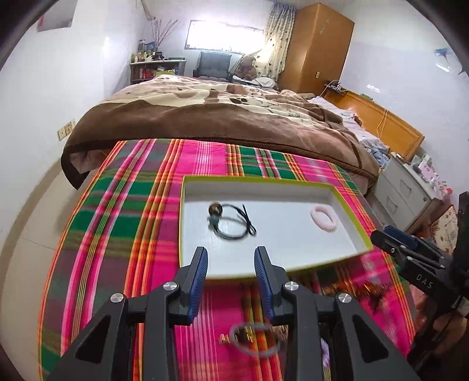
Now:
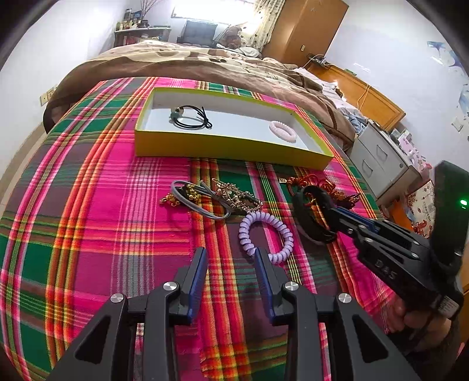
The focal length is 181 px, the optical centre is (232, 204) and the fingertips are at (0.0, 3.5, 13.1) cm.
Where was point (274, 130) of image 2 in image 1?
[316, 220]
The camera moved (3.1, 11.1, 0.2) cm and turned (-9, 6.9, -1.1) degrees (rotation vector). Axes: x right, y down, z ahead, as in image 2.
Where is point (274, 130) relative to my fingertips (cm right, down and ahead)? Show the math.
In image 1: (316, 220)
Lens distortion: too large to triangulate
Estimated depth ≈ 28.6 cm
Right of the camera ≈ 7.3 cm
Down from the camera ≈ -12.8 cm
Offset = (right, down, depth) - fingertips = (7.3, -12.8, 28.6) - (0.0, 3.5, 13.1) = (7.3, -16.3, 15.5) cm
If I closed now, would that point be between the fingertips? no
